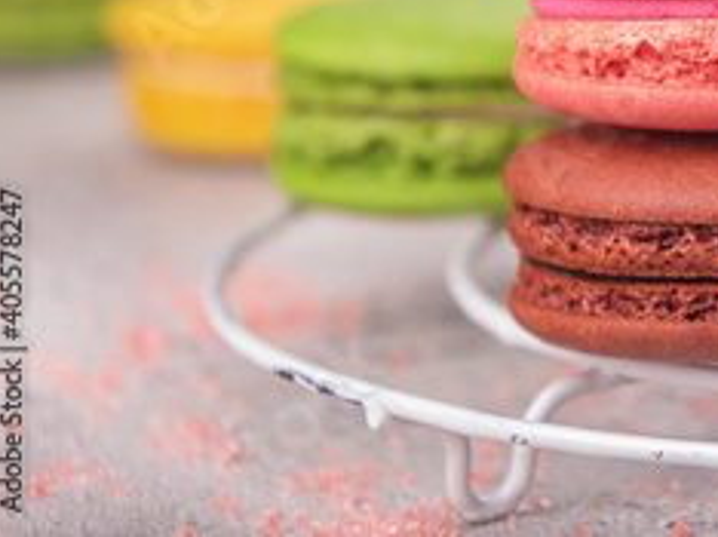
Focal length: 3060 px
Question: Figure out whether the blurred yellow object @ (216, 50) or the out-of-focus green macaron @ (403, 102) is nearer the camera.
Answer: The out-of-focus green macaron.

Question: The blurred yellow object @ (216, 50) and the out-of-focus green macaron @ (403, 102): distance (inches)?
Answer: 3.8 inches.

